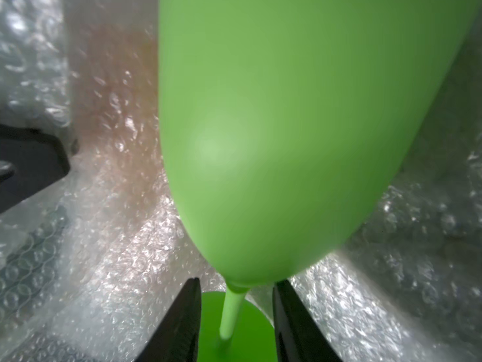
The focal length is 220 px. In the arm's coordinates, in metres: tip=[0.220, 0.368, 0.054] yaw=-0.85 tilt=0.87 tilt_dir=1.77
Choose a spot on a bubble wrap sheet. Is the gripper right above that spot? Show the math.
Bubble wrap sheet: at (442, 311)
Going straight down, the gripper lands at: (232, 291)
Offset right in the image ≈ 0.064 m
Offset up in the image ≈ 0.003 m
Image right, in the arm's axes = (cos(yaw), sin(yaw)) = (cos(-0.85), sin(-0.85)) = (0.660, -0.751)
Image up, in the arm's axes = (-sin(yaw), cos(yaw)) = (0.751, 0.660)
Move = offset right * image right + offset up * image up = 0.064 * (0.660, -0.751) + 0.003 * (0.751, 0.660) = (0.044, -0.046) m
Target = tip + move = (0.220, 0.368) + (0.044, -0.046) = (0.264, 0.322) m
Length of the move = sqrt(0.044^2 + (-0.046)^2) = 0.064 m
Lined up (within 0.02 m)? 0.064 >= 0.02, so no
